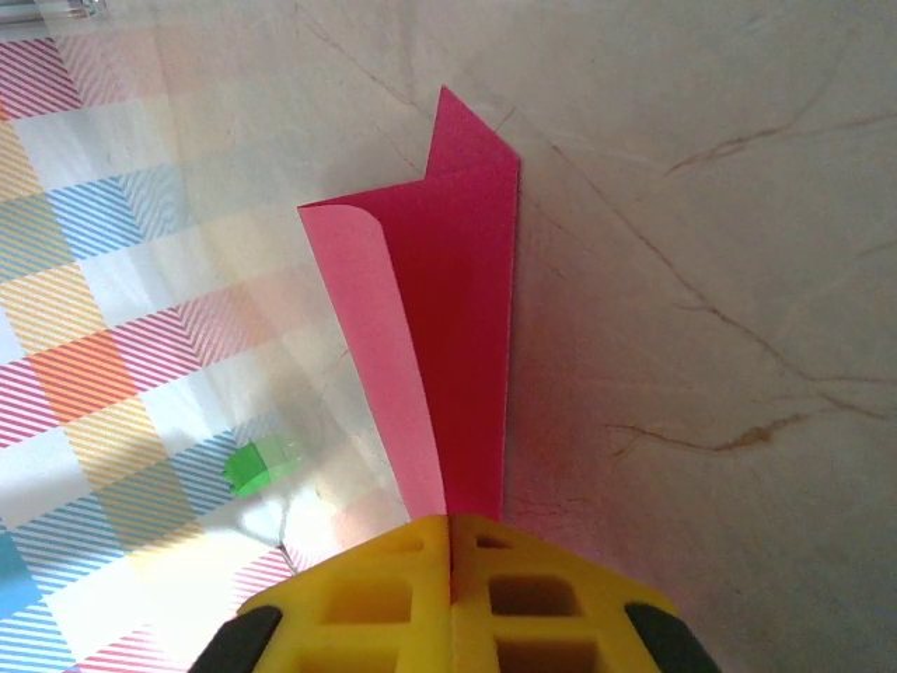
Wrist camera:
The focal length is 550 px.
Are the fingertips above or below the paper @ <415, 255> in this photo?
The fingertips appear below the paper @ <415, 255> in the photo.
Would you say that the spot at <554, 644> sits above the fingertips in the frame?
No.
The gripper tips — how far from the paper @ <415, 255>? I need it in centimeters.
Around 5 cm, I'd say.
